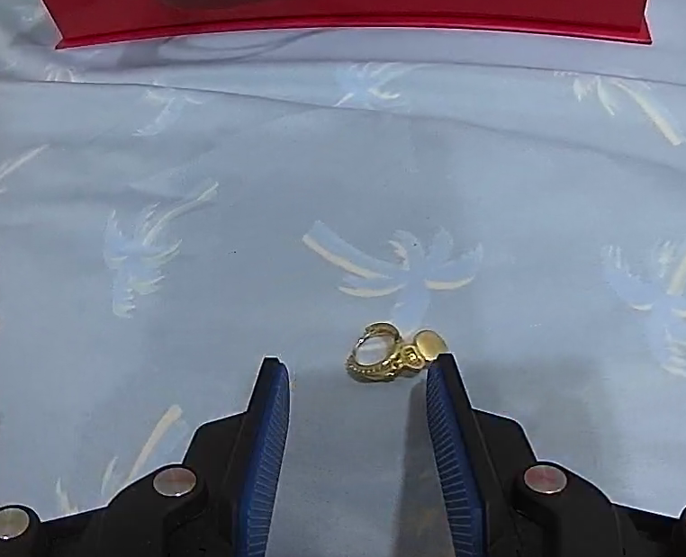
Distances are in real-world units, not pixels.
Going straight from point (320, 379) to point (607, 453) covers 3 in.
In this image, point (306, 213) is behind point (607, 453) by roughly 2 in.
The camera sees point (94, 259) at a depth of 7 in.
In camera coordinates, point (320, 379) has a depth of 5 in.
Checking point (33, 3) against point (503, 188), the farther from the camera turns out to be point (33, 3).
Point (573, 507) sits 3 in from the camera.
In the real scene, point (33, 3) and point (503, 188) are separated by 15 in, point to point.
